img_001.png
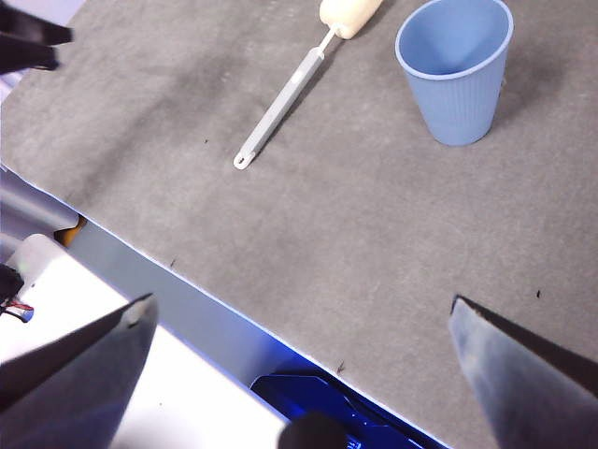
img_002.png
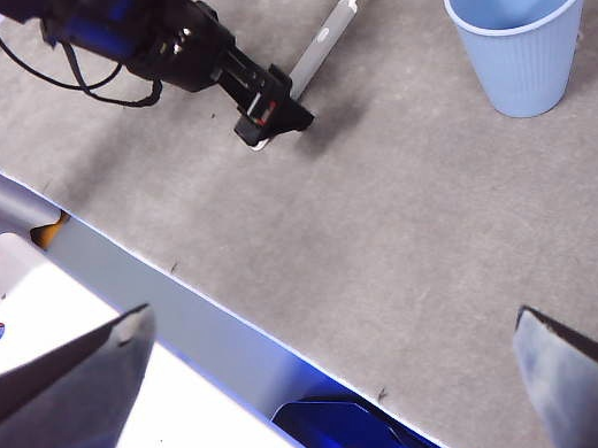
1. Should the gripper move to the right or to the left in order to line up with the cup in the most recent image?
right
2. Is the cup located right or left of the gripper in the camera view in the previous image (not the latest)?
right
